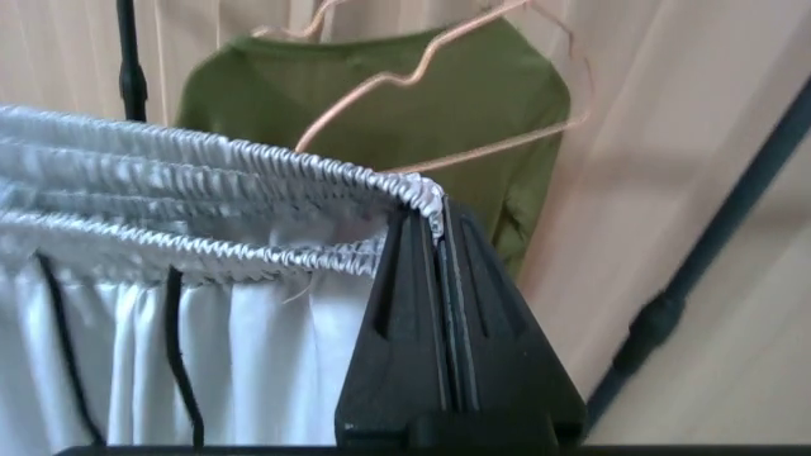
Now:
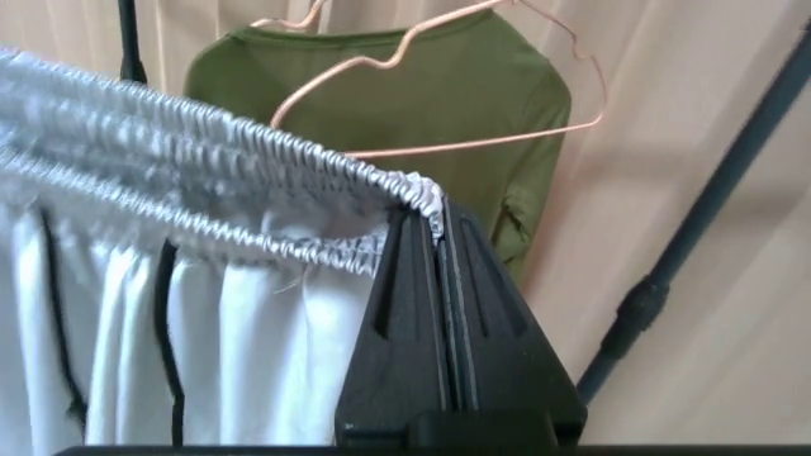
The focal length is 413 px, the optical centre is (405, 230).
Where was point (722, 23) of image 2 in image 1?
[741, 23]
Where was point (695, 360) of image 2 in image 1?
[710, 374]
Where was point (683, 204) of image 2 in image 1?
[698, 212]
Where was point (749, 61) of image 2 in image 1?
[769, 63]
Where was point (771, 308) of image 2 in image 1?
[791, 321]
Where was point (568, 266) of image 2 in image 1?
[577, 276]
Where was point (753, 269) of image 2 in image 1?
[772, 280]
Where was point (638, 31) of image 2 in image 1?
[651, 32]
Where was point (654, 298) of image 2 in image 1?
[669, 313]
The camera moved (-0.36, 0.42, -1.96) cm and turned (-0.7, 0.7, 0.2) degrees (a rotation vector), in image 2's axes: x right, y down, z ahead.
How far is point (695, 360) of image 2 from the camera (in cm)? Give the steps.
Match in image 1: (710, 374)
Lens distortion: small
With the camera's turn undone = (710, 374) rotated by (0.7, -0.7, -0.2) degrees = (702, 366)
Shift in x = 702 - 695 = 7 px, too small to triangulate
Depth by eye: about 69.1 cm
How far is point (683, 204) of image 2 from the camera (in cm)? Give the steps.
Match in image 1: (698, 212)
Lens distortion: small
With the camera's turn undone = (698, 212) rotated by (0.7, -0.7, -0.2) degrees = (691, 206)
Shift in x = 691 - 683 = 8 px, too small to triangulate
Depth by eye: about 57.5 cm
